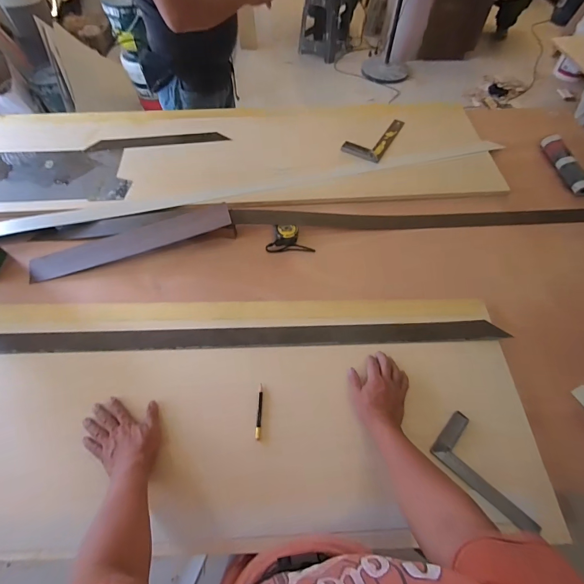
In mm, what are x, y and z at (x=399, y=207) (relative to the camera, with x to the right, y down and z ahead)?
(314, -247, 971)

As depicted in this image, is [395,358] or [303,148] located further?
[303,148]

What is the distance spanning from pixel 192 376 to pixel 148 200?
55.6 cm

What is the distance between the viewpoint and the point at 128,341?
72.2 centimetres

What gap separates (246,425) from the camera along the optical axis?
65.1 cm

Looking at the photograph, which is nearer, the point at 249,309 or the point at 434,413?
the point at 434,413

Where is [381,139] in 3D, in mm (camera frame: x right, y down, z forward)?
(294, -502, 1098)

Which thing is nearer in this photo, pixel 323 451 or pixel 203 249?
pixel 323 451

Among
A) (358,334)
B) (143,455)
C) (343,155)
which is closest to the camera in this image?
(143,455)

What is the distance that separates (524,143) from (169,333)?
4.219 feet

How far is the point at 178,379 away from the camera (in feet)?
2.275

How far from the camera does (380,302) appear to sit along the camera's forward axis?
0.852m

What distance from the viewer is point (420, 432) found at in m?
0.646

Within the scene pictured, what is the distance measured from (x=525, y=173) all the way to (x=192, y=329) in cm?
113.3

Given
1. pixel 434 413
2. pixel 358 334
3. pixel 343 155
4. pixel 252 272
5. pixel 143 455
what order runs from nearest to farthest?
1. pixel 143 455
2. pixel 434 413
3. pixel 358 334
4. pixel 252 272
5. pixel 343 155

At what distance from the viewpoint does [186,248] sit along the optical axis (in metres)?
0.888

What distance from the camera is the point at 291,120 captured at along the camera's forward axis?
1161mm

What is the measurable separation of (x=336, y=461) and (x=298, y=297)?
0.393m

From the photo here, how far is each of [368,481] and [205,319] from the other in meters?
0.461

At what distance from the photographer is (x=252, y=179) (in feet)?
3.518

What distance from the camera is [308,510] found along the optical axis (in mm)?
563

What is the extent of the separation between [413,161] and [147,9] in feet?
3.189

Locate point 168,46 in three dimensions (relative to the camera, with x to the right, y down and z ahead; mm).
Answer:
(-419, -830, 1129)
